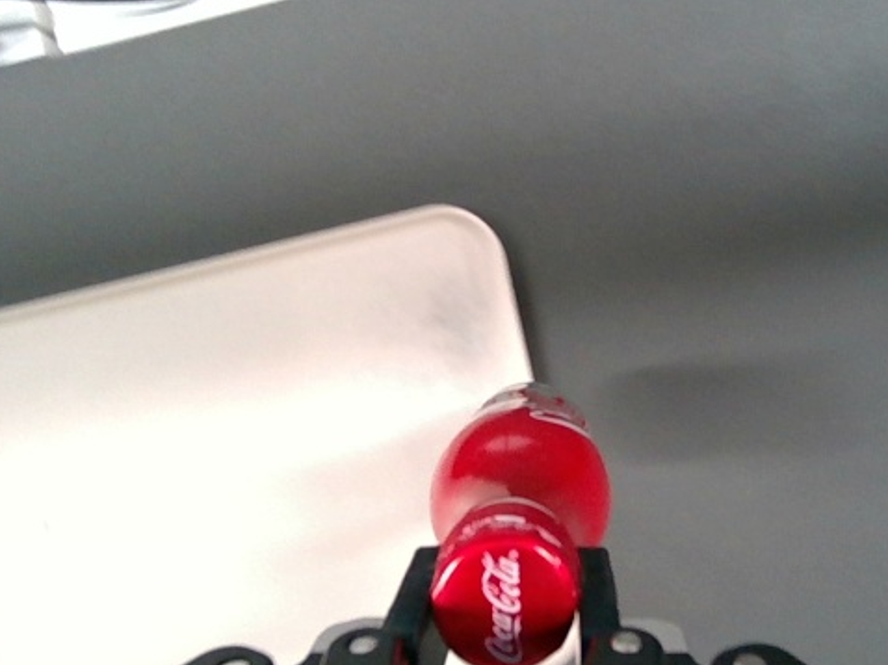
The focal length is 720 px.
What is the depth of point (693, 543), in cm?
39.9
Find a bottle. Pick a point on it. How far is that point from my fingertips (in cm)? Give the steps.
Where the fingertips would meet: at (502, 588), depth ≈ 15.5 cm
Bottle: at (498, 547), depth ≈ 12.3 cm
Forward = object depth − fingertip depth = 12.3 − 15.5 = -3.2 cm
Right of the fingertips ≈ 0.1 cm
Down from the fingertips ≈ -1.8 cm
Straight-line distance = √(forward² + right² + down²) = √((-3.2)² + 0.1² + (-1.8)²) = 3.7 cm
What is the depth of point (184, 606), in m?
0.414
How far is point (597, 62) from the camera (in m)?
0.385
